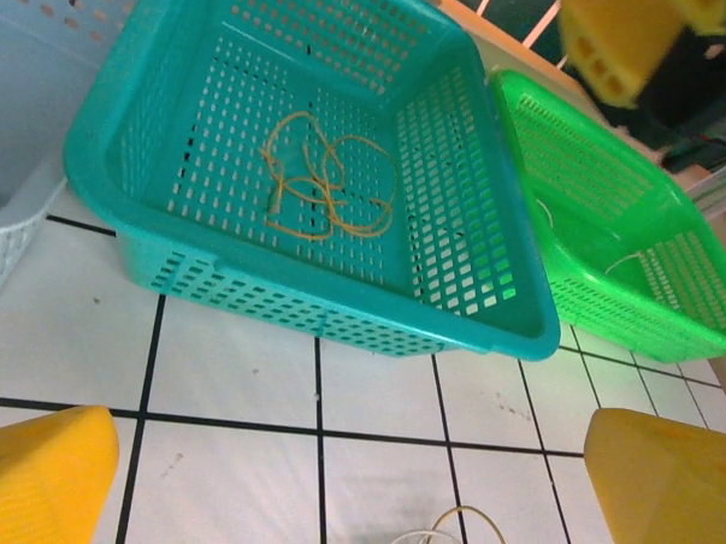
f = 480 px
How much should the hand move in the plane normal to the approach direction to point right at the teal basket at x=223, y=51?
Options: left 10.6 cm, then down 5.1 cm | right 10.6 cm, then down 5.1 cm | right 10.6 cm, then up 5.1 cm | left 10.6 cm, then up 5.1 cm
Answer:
left 10.6 cm, then up 5.1 cm
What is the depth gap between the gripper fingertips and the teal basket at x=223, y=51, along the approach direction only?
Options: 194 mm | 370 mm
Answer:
370 mm
